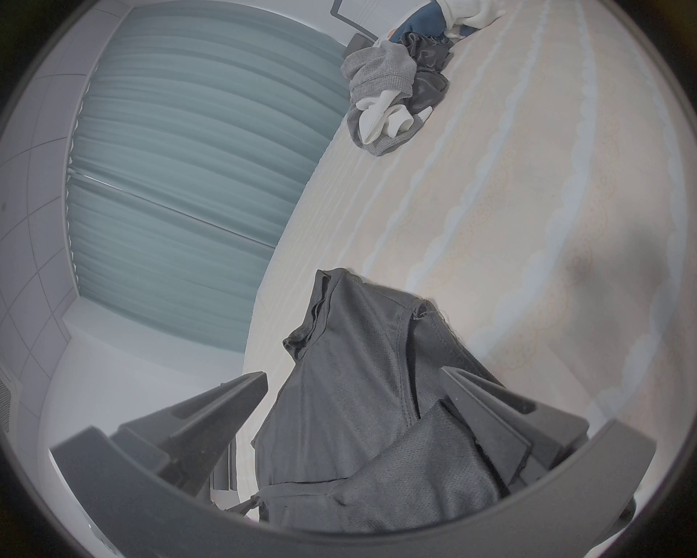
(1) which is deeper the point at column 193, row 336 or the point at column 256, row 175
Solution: point at column 193, row 336
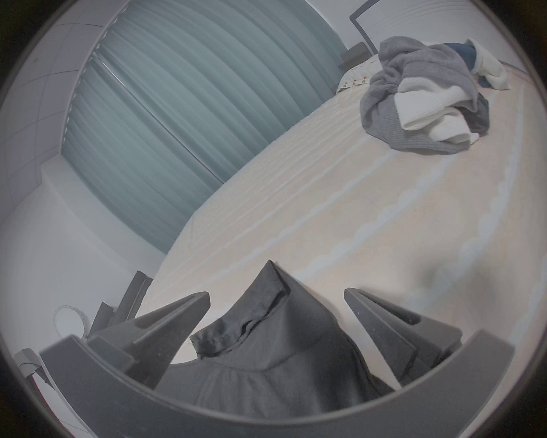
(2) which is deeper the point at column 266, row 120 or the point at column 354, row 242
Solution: point at column 266, row 120
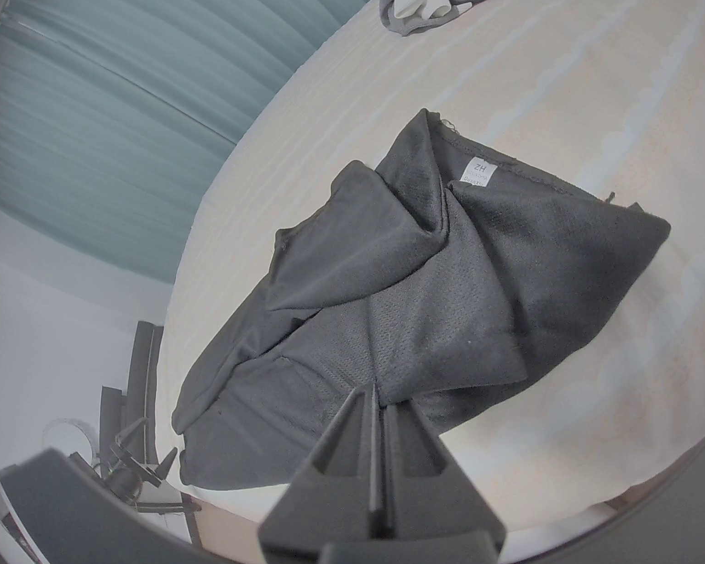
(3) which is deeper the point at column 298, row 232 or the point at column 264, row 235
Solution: point at column 264, row 235
